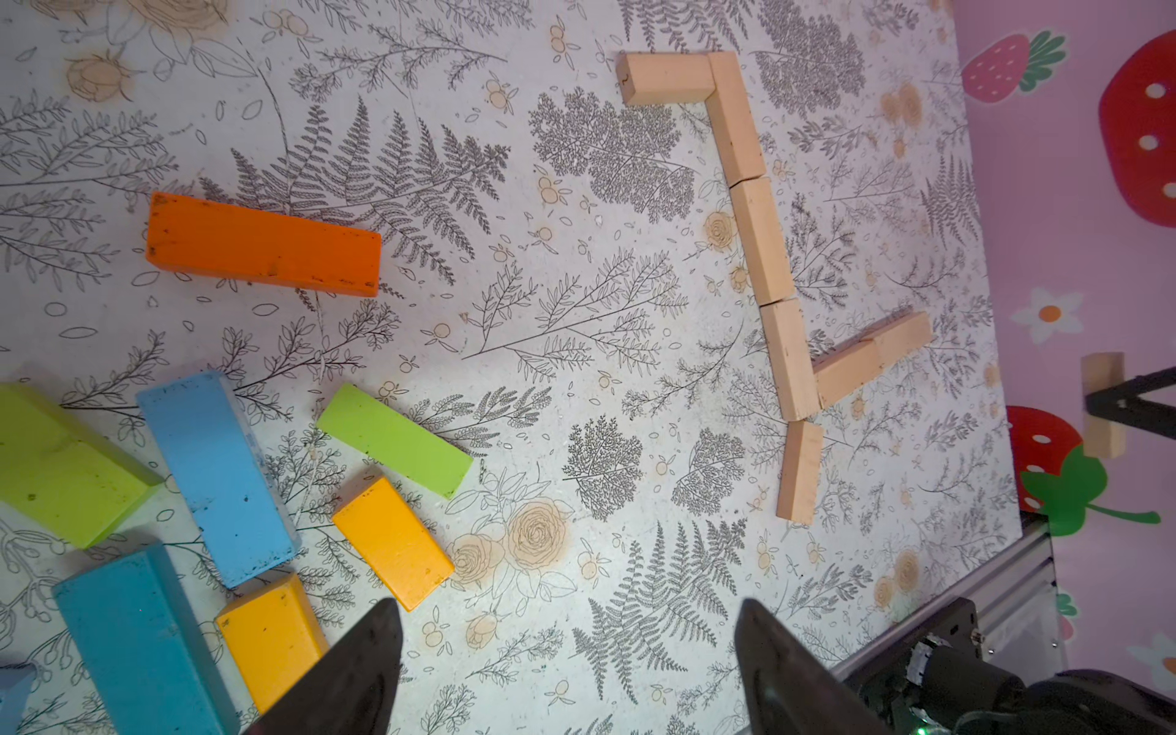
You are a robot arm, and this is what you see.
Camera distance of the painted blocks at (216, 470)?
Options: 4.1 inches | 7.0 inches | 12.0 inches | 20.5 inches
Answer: 7.0 inches
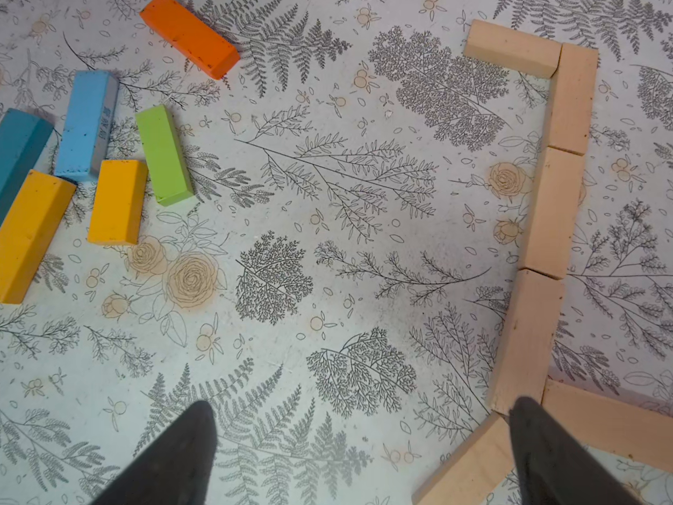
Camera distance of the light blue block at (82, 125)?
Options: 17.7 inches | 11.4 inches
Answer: 11.4 inches
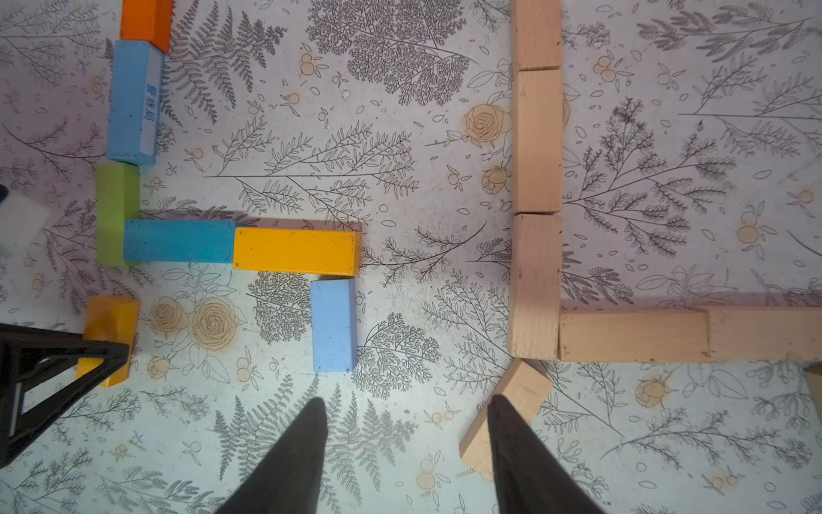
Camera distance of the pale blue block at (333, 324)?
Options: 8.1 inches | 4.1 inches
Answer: 8.1 inches
